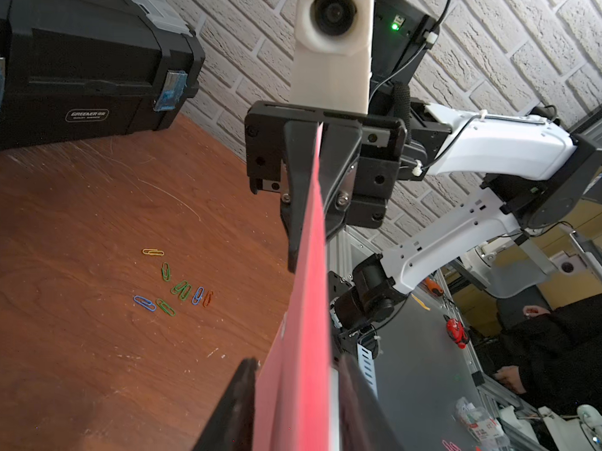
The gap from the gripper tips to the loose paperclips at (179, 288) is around 34.7 cm.
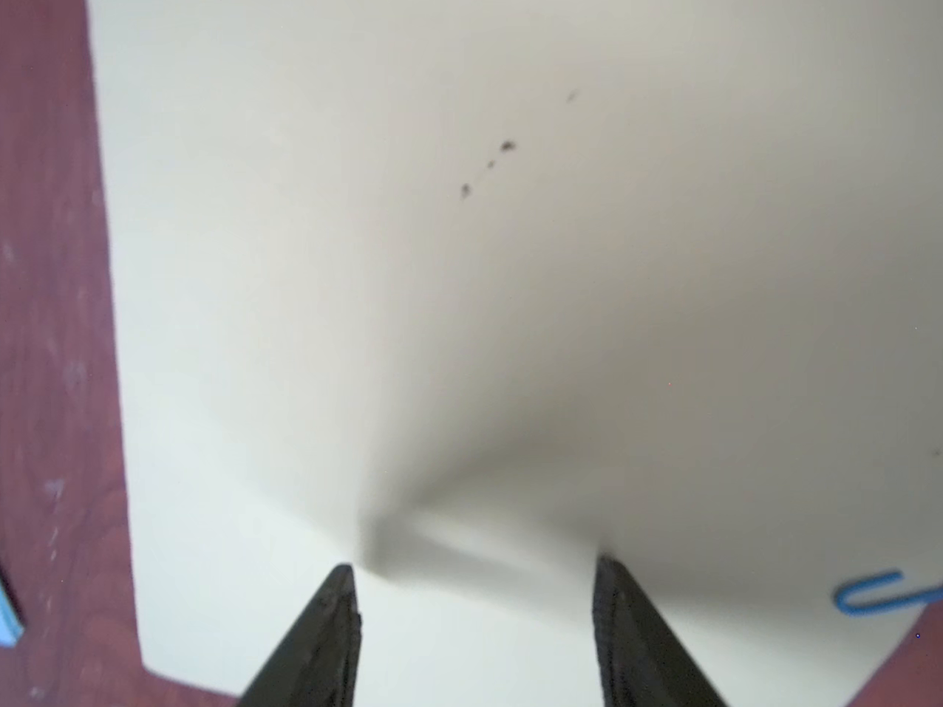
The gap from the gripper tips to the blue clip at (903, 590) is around 7.7 cm.
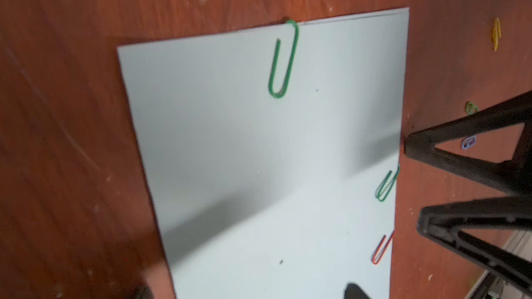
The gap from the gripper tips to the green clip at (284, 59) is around 8.1 cm.
